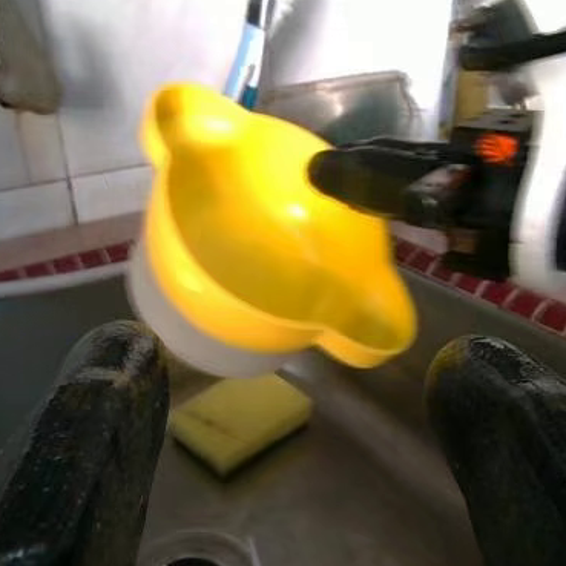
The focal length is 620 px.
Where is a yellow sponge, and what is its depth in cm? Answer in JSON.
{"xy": [236, 421], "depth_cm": 47.6}
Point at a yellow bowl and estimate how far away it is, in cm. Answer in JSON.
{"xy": [250, 243], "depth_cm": 28.0}
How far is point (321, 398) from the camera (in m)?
0.513
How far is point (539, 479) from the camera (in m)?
0.070
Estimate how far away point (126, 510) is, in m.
0.076
